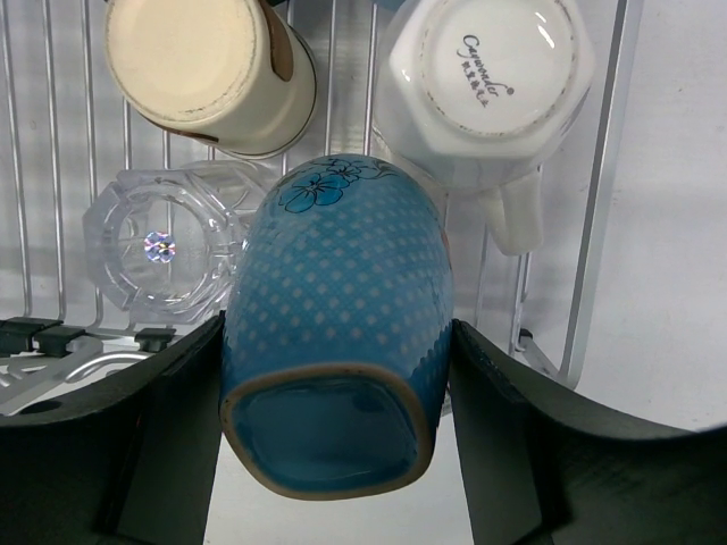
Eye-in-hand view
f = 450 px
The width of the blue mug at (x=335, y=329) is 6.2 cm.
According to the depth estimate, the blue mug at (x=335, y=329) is 10.5 cm from the camera.
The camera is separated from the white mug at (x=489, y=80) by 13.4 cm.
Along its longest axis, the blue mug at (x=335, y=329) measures 11.0 cm.
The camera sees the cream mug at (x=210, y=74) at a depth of 16.6 cm.
